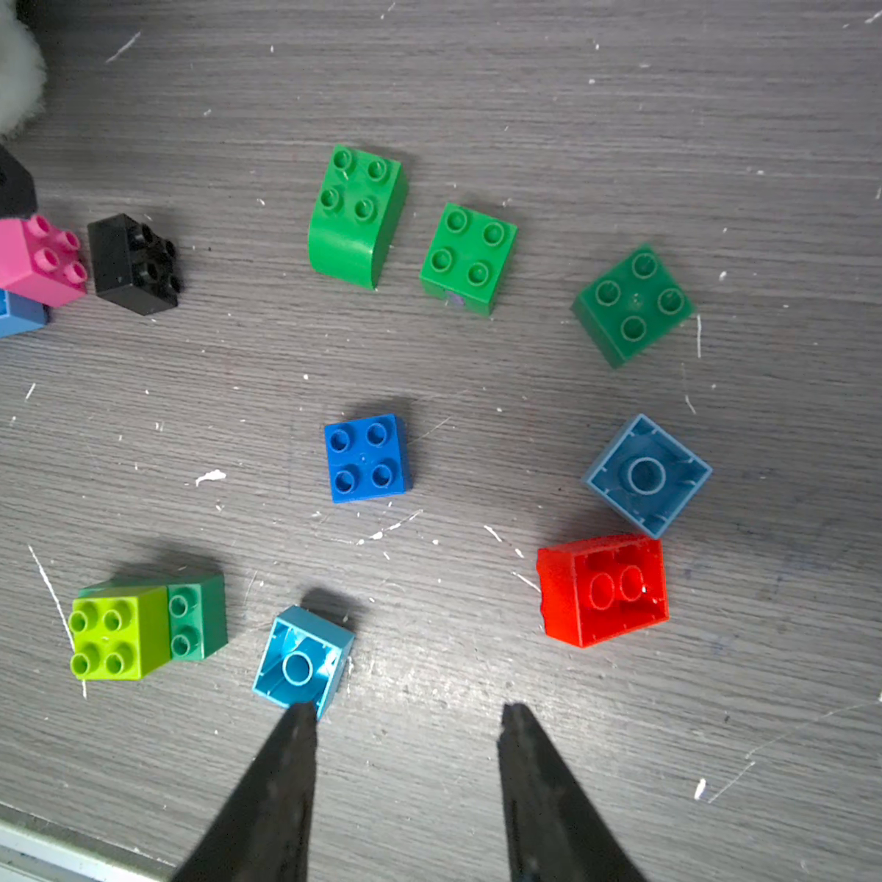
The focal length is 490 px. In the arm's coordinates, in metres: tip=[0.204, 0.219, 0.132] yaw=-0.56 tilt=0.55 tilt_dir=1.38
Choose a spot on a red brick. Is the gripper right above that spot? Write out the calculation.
Red brick: pixel (603, 589)
Where the gripper would land: (480, 584)
Gap right in the image ≈ 0.048 m
Gap up in the image ≈ 0.006 m
Image right, in the arm's axes = (cos(yaw), sin(yaw)) = (cos(-0.56), sin(-0.56)) = (0.847, -0.531)
Image up, in the arm's axes = (-sin(yaw), cos(yaw)) = (0.531, 0.847)
Move = gap right × image right + gap up × image up = 0.048 × (0.847, -0.531) + 0.006 × (0.531, 0.847) = (0.044, -0.020) m
Goal = tip + move = (0.204, 0.219) + (0.044, -0.020) = (0.248, 0.199) m
Distance to move = √(0.044² + (-0.020)²) = 0.048 m
Lined up (within 0.02 m)? 0.048 ≥ 0.02, so no
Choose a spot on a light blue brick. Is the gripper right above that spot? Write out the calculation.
Light blue brick: pixel (304, 661)
Where the gripper would land: (480, 584)
Gap right in the image ≈ -0.074 m
Gap up in the image ≈ -0.031 m
Image right, in the arm's axes = (cos(yaw), sin(yaw)) = (cos(-0.56), sin(-0.56)) = (0.847, -0.531)
Image up, in the arm's axes = (-sin(yaw), cos(yaw)) = (0.531, 0.847)
Move = gap right × image right + gap up × image up = -0.074 × (0.847, -0.531) + (-0.031) × (0.531, 0.847) = (-0.079, 0.013) m
Goal = tip + move = (0.204, 0.219) + (-0.079, 0.013) = (0.125, 0.232) m
Distance to move = √((-0.079)² + 0.013²) = 0.080 m
Lined up (within 0.02 m)? 0.080 ≥ 0.02, so no
